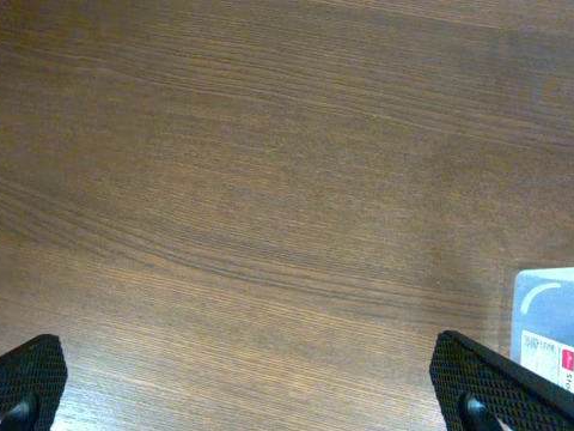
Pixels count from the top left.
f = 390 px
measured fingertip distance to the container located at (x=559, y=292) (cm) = 34.1
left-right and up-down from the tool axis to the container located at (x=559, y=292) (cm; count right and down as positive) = (25.6, 12.4)
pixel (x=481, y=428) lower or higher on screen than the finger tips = lower
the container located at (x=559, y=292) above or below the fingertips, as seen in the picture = above
